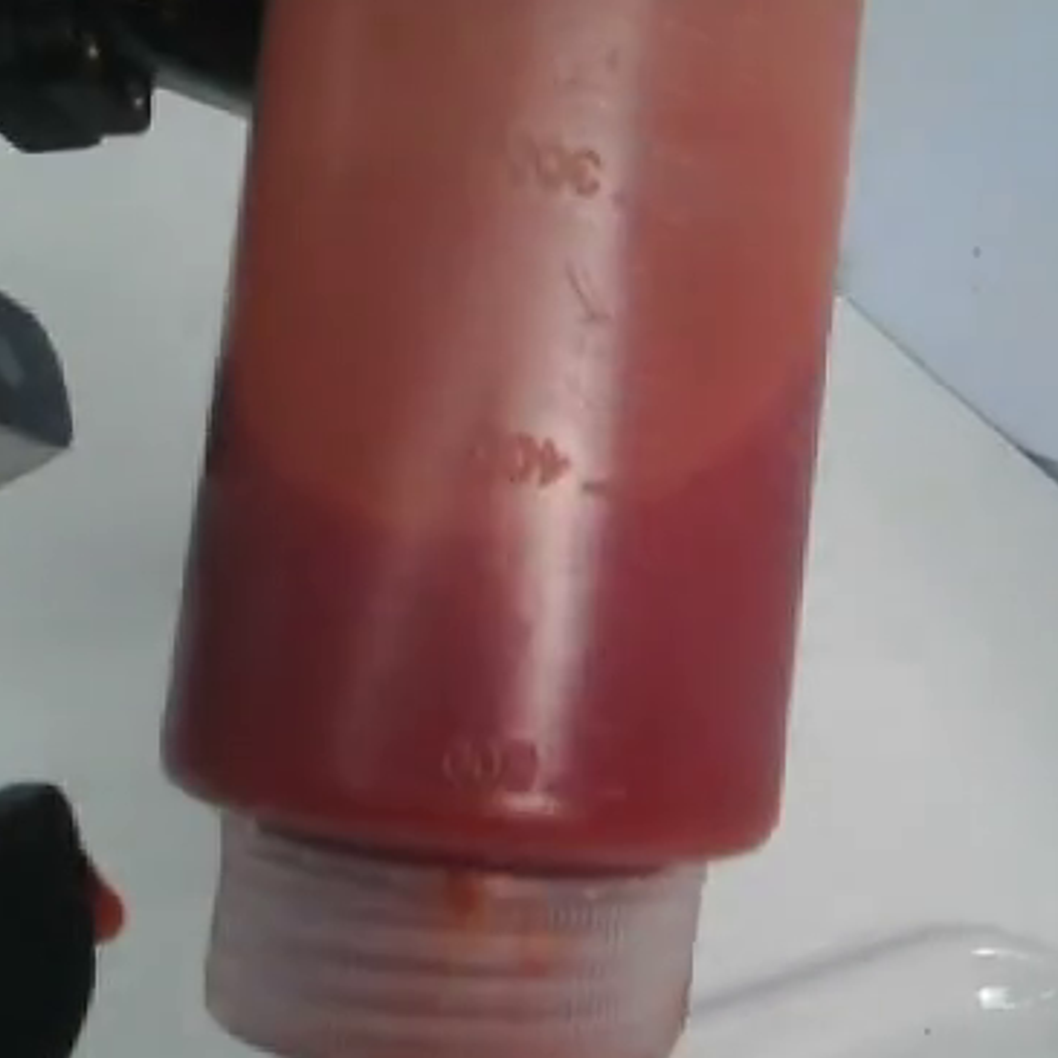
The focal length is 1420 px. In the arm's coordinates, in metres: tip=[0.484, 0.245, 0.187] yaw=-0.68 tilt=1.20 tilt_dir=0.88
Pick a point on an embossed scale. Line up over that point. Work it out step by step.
Embossed scale: at (517, 459)
Spot straight below the gripper: (664, 960)
Gap right in the picture ≈ -0.014 m
Gap up in the picture ≈ 0.022 m
Picture right, in the arm's axes = (cos(yaw), sin(yaw)) = (cos(-0.68), sin(-0.68)) = (0.778, -0.629)
Picture up, in the arm's axes = (-sin(yaw), cos(yaw)) = (0.629, 0.778)
Move = gap right × picture right + gap up × picture up = -0.014 × (0.778, -0.629) + 0.022 × (0.629, 0.778) = (0.003, 0.026) m
New position = tip + move = (0.484, 0.245) + (0.003, 0.026) = (0.487, 0.271) m
Length of the move = √(0.003² + 0.026²) = 0.026 m
Lined up to begin with (within 0.02 m)? 0.026 ≥ 0.02, so no
